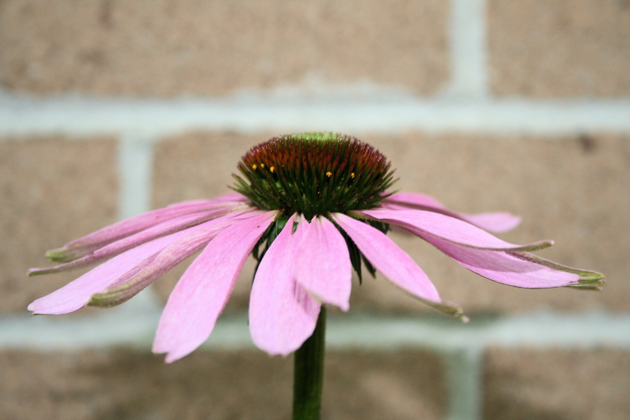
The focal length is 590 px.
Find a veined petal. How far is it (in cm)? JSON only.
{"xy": [136, 239], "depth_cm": 10.3}
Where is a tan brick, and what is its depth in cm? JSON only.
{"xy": [464, 182], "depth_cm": 18.3}
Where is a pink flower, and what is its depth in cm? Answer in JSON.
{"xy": [297, 243], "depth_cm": 9.3}
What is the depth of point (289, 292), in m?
0.083
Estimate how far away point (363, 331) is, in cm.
18.4
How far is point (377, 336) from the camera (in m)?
0.185
